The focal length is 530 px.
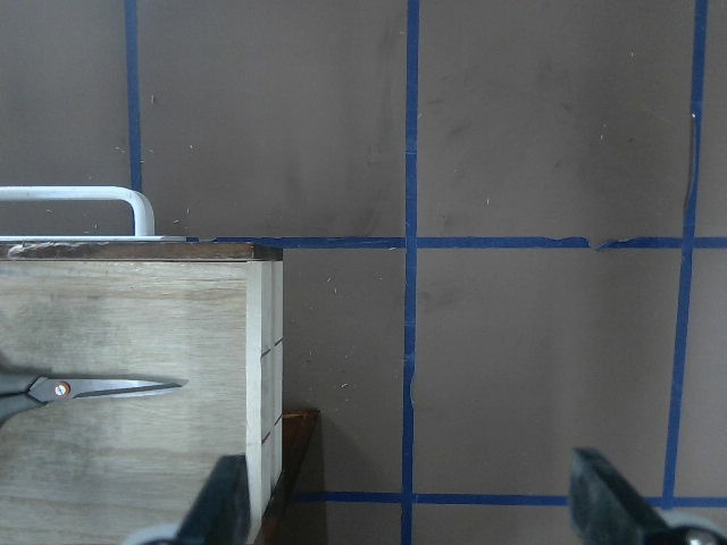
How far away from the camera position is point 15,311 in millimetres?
359

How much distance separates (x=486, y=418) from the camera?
1.567 feet

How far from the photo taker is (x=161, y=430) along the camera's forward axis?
1.170ft

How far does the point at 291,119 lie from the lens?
45.3 centimetres

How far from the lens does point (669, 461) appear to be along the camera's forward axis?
1.560 ft

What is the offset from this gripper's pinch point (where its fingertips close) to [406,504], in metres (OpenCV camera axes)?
(0.026, 0.156, 0.330)

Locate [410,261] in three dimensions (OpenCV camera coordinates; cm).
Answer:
(4.0, -1.1, 46.4)

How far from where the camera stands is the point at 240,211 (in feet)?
1.52

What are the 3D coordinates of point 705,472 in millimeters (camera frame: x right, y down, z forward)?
(309, 180, 475)

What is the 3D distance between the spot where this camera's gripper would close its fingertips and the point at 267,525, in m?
0.18

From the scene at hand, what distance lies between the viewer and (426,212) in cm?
45.8

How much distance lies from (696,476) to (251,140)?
0.50 meters

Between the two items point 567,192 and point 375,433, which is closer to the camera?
point 567,192

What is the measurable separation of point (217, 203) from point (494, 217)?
24.3 cm

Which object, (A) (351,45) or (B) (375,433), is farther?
(B) (375,433)

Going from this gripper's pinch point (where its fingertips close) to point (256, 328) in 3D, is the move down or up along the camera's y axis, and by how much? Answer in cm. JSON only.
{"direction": "up", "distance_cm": 2.7}

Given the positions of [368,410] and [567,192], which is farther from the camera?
[368,410]

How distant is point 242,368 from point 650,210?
0.36 meters

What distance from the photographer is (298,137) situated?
1.492 ft

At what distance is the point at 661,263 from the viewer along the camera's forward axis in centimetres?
45.5

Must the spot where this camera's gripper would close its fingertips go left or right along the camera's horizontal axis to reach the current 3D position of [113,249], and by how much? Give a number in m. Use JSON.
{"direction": "left", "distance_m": 0.148}

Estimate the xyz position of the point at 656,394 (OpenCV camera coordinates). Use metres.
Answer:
(0.259, 0.107, 0.469)

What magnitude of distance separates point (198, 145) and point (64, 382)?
0.22m

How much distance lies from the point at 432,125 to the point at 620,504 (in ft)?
1.24

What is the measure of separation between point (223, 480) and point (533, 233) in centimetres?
38.3
